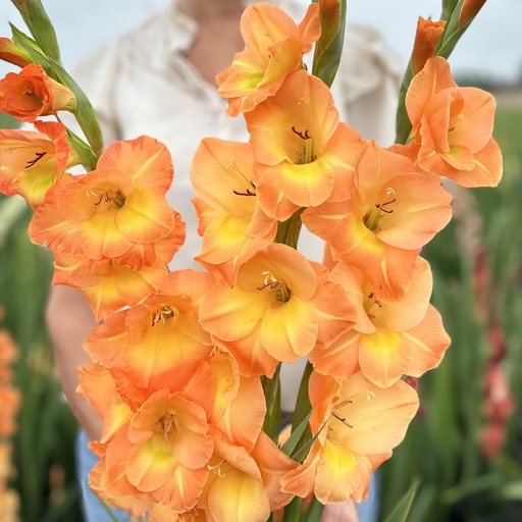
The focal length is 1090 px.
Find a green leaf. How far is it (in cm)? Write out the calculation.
Position in the image: (70, 84)
Opposite edges: (11, 23), (102, 151)
Span in the image = √((102 - 11)² + (151 - 23)²) = 157 px
Real span ≈ 11.9 cm
Distance from the camera = focal length · real span / span in the image = 1090 · 11.9 / 157 = 82.6 cm
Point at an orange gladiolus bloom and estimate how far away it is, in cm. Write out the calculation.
Position in the image: (383, 219)
Opposite edges: (361, 270), (410, 162)
Span in the image = √((410 - 361)² + (270 - 162)²) = 119 px
Real span ≈ 8.4 cm
Distance from the camera = focal length · real span / span in the image = 1090 · 8.4 / 119 = 76.9 cm
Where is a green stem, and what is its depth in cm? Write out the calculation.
Position in the image: (272, 405)
Opposite edges: (275, 442), (277, 365)
Span in the image = √((277 - 275)² + (442 - 365)²) = 77 px
Real span ≈ 6.2 cm
Distance from the camera = focal length · real span / span in the image = 1090 · 6.2 / 77 = 87.8 cm
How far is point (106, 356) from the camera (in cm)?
79.9
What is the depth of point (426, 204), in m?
0.784
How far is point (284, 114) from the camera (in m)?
0.793
